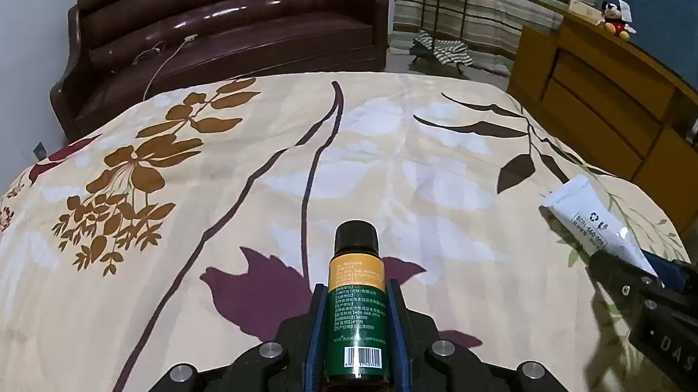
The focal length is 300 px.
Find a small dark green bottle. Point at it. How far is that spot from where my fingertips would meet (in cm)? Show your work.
Where the fingertips would meet: pixel (355, 297), depth ≈ 13.1 cm
Small dark green bottle: pixel (355, 356), depth ≈ 9.1 cm
Ahead = object depth − fingertip depth = 9.1 − 13.1 = -4.0 cm
Right of the fingertips ≈ 0.0 cm
Down from the fingertips ≈ 1.0 cm
Distance = √(ahead² + right² + down²) = √((-4.0)² + 0.0² + 1.0²) = 4.1 cm
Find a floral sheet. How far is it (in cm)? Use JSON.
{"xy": [166, 240], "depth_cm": 15.2}
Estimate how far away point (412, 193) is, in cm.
17.8
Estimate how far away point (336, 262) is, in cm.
11.9
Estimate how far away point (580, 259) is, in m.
0.15
